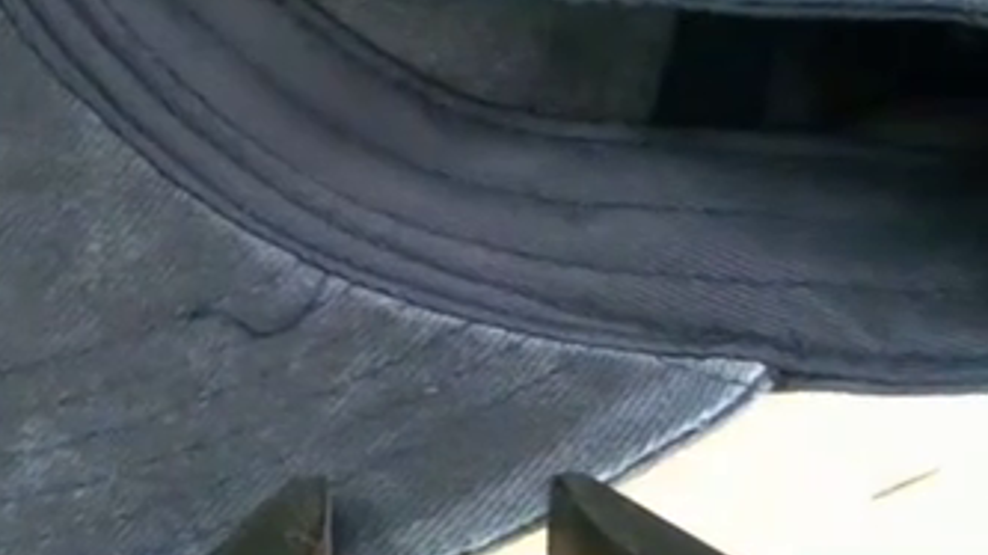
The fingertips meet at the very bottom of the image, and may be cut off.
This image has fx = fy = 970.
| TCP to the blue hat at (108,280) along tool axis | 2.0 cm |
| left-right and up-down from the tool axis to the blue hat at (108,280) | 4.3 cm left, 2.3 cm up |
